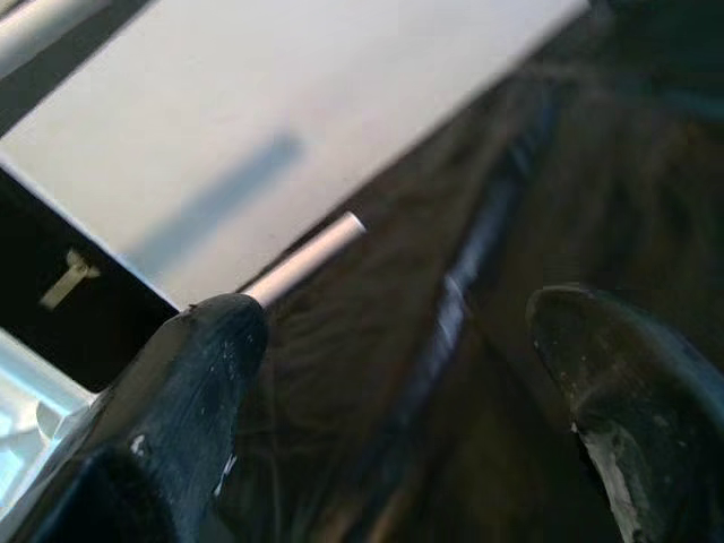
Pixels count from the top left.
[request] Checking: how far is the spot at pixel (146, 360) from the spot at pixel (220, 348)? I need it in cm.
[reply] About 1.1 centimeters
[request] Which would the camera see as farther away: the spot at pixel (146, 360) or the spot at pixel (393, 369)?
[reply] The spot at pixel (393, 369)
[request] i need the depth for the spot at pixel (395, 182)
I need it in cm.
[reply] About 59.7 centimeters
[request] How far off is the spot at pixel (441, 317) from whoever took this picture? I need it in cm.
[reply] About 32.2 centimeters
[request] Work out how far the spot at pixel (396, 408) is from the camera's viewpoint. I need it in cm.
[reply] About 28.4 centimeters
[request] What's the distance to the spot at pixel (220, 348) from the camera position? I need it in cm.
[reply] About 7.5 centimeters
